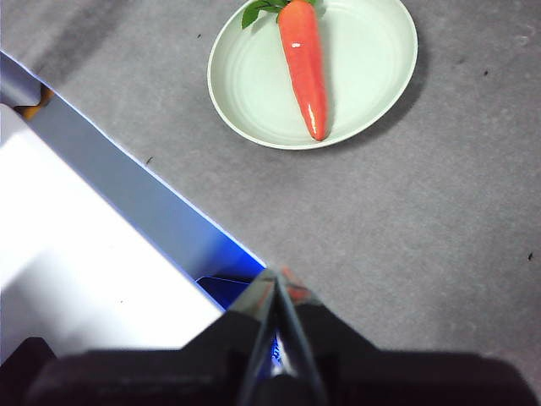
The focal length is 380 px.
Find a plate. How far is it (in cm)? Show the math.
Pixel: (368, 35)
Endpoints: (207, 74), (411, 74)
Span in the image = 411 - 207 = 204 px
Real span ≈ 19.3 cm
Distance = focal length · real span / span in the image = 380 · 19.3 / 204 = 36.0 cm
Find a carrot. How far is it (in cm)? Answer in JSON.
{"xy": [297, 20], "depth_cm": 35.7}
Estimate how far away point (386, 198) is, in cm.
32.3
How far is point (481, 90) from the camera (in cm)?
33.5
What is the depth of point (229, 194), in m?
0.359
